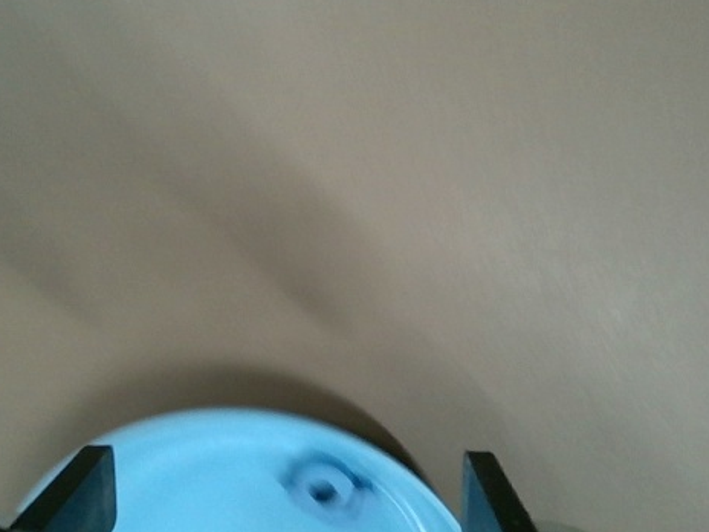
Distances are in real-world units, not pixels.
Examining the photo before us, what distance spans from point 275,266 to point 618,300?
12.9 centimetres

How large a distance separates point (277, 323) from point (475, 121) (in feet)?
0.337

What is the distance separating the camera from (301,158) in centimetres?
20.8

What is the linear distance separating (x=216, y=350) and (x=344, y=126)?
0.319ft

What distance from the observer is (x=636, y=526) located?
25.5cm

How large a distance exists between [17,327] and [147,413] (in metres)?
0.060

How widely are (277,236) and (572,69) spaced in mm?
118

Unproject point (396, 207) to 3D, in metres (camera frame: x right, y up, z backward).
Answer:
(0.015, 0.021, -0.214)

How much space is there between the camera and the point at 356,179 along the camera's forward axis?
21.1 cm

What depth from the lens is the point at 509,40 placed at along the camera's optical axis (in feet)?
0.658

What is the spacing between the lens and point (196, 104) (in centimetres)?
20.2

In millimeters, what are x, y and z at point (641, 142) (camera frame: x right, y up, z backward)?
(101, 43, -212)

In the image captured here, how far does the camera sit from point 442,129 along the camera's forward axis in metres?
0.207

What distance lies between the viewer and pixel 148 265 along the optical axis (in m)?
0.216

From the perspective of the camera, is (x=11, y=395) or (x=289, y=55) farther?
(x=11, y=395)

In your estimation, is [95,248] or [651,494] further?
[651,494]

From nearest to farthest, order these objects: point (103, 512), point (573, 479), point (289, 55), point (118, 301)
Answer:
point (103, 512) → point (289, 55) → point (118, 301) → point (573, 479)

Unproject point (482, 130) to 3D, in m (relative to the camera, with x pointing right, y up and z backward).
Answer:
(0.044, 0.047, -0.208)

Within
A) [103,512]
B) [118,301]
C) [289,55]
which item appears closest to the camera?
[103,512]

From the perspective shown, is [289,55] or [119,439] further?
[119,439]

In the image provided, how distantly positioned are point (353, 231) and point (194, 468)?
114mm

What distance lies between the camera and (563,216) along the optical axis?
0.218 m

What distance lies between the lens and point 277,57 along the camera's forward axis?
19.9 cm
